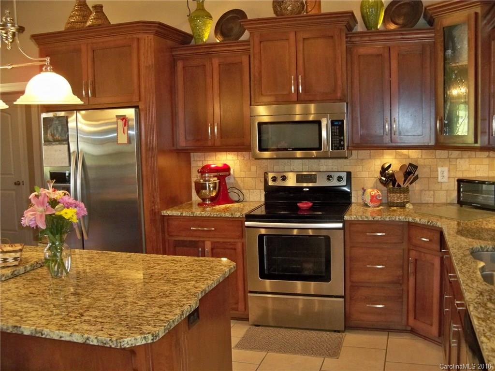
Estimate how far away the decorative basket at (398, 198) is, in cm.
404.5
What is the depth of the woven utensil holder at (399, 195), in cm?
404.5
